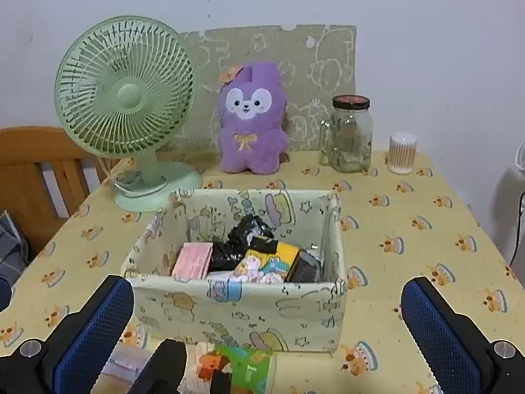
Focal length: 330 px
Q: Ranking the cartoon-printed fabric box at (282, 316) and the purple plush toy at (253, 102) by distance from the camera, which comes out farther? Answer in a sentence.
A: Looking at the cartoon-printed fabric box at (282, 316) and the purple plush toy at (253, 102), the one further back is the purple plush toy.
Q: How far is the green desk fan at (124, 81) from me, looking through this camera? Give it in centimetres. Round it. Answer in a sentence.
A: Looking through the camera, the green desk fan at (124, 81) is about 39 centimetres away.
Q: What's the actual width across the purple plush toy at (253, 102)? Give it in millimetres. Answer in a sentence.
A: Edge to edge, the purple plush toy at (253, 102) spans 121 millimetres.
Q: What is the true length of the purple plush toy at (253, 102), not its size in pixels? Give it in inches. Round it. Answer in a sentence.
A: Judging from the image, the purple plush toy at (253, 102) is about 9 inches long.
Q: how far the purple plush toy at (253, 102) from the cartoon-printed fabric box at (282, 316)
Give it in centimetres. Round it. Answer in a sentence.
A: Between the purple plush toy at (253, 102) and the cartoon-printed fabric box at (282, 316), the distance is 44 centimetres.
